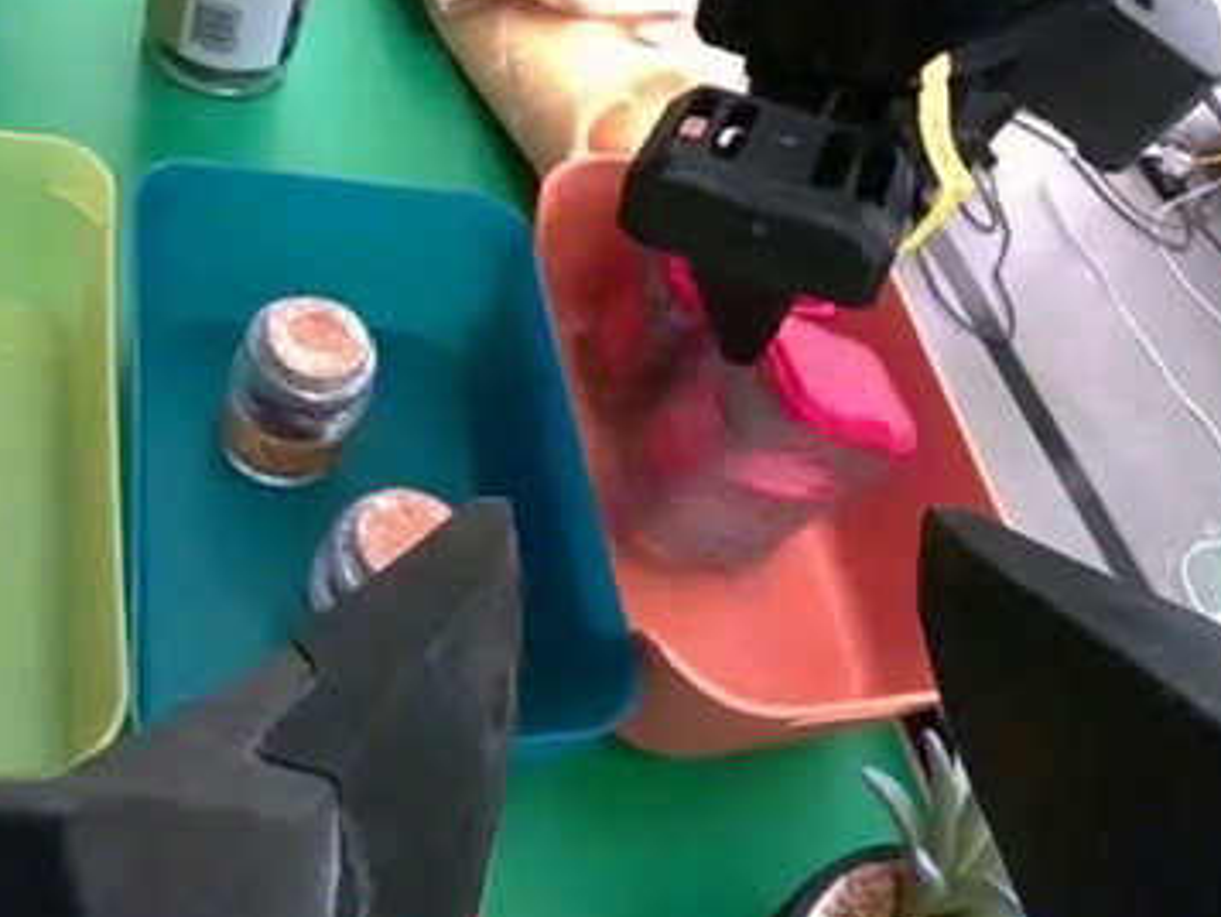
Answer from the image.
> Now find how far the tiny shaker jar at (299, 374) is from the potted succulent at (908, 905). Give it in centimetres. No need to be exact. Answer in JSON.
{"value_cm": 22}
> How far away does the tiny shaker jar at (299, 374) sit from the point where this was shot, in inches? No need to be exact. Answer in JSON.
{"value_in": 13}
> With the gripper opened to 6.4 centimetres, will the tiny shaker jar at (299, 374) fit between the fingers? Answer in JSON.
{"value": true}
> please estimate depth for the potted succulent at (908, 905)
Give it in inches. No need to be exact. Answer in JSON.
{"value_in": 11}
